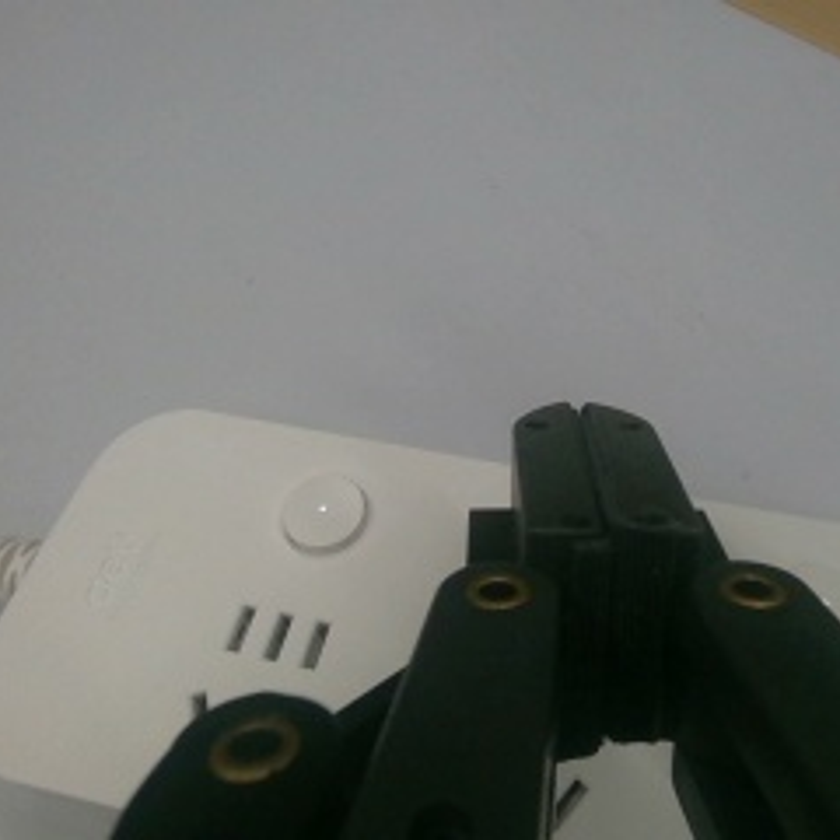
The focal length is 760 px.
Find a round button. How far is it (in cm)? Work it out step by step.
Position in the image: (327, 509)
Endpoints: (281, 514), (365, 514)
Apparent size = 365 - 281 = 84 px
Actual size: about 1.4 cm
Depth = focal length * actual size / apparent size = 760 * 1.4 / 84 = 12.7 cm
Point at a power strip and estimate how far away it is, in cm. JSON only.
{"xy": [253, 551], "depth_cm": 12.8}
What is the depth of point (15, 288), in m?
0.208
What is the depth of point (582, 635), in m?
0.077
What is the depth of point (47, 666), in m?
0.117
